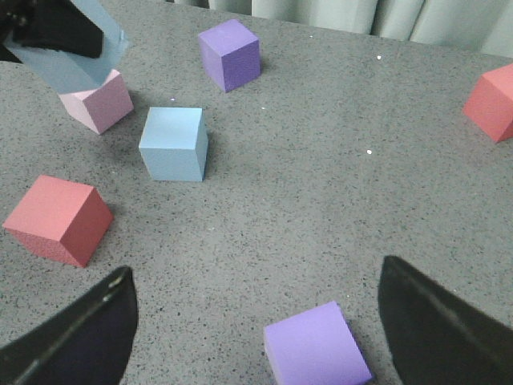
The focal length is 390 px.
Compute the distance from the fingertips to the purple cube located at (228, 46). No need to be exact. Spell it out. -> forty-four centimetres
